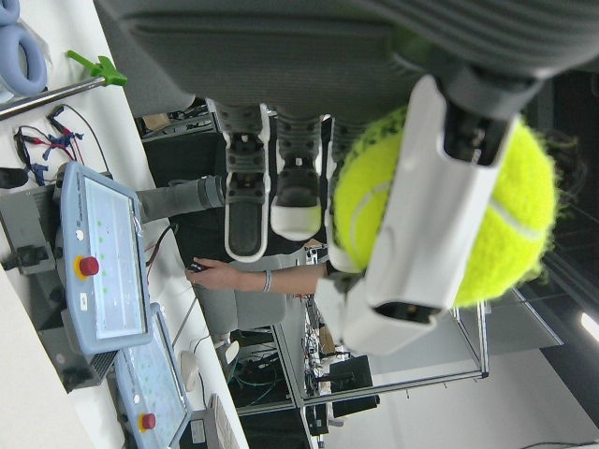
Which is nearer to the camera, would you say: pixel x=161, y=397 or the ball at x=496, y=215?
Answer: It's the ball at x=496, y=215.
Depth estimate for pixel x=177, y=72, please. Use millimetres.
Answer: Roughly 88 millimetres from the viewpoint.
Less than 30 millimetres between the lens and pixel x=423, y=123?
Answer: No.
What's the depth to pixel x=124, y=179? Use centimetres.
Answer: 95.8 centimetres from the camera.
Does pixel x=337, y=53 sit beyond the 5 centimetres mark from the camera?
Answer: Yes.
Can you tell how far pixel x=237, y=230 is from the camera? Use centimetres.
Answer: About 20.3 centimetres from the camera.
